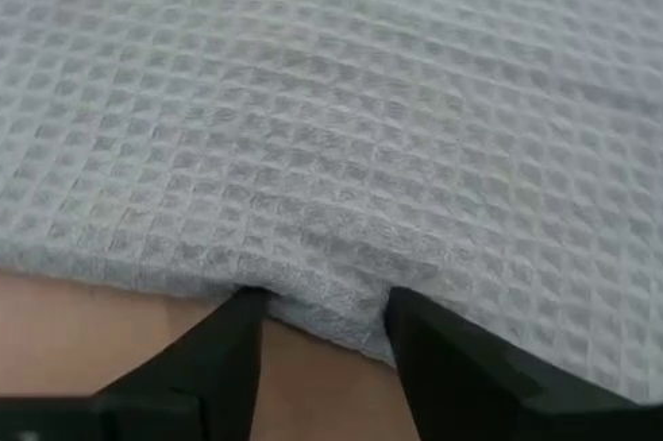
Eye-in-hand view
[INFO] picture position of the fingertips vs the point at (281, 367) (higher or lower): higher
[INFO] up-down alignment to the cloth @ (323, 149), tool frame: 1.5 inches up
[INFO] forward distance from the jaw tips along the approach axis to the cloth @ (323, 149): 0.7 inches
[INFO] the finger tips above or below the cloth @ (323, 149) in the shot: below
